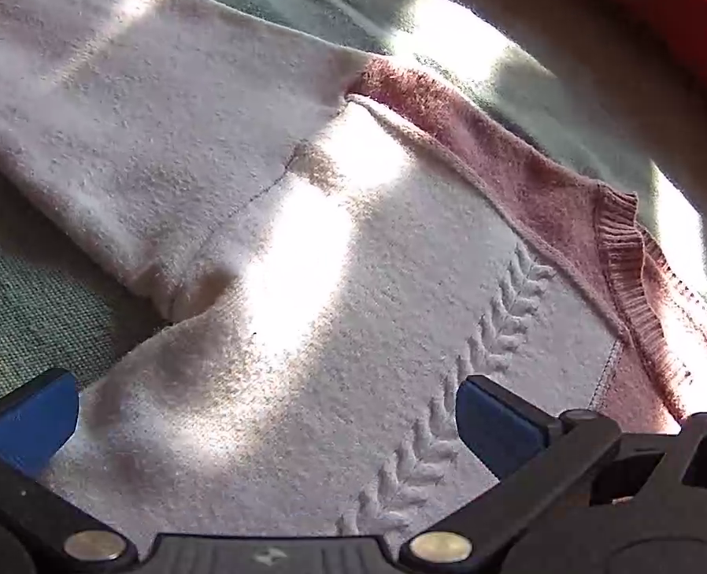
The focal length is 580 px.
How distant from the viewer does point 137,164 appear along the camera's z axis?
0.198m

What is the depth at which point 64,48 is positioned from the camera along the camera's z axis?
21.2 centimetres

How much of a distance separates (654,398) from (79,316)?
247 mm

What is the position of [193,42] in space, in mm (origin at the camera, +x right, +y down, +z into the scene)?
(-70, -110, 240)

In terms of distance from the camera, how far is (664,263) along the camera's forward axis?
0.298 meters

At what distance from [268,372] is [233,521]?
48mm

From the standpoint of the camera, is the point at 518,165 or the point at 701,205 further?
the point at 701,205

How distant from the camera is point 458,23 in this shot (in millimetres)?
329

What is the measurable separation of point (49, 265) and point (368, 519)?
0.436 ft

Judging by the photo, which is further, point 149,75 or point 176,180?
point 149,75

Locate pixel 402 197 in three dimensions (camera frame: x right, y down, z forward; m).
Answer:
(0.021, -0.037, 0.240)

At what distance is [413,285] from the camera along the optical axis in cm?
22.4

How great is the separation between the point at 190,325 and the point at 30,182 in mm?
78

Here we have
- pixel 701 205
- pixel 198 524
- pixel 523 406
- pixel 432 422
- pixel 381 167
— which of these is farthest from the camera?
pixel 701 205

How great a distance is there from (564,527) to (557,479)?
0.013 m

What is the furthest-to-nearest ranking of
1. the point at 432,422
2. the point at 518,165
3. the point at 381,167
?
the point at 518,165
the point at 381,167
the point at 432,422

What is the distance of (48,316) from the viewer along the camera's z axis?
168mm

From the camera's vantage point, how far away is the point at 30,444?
3.96 inches

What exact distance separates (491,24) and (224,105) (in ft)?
0.676

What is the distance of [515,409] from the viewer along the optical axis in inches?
4.35

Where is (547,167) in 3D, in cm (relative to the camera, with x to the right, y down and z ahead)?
(10.0, -5.9, 28.3)

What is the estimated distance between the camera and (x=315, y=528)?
170 millimetres
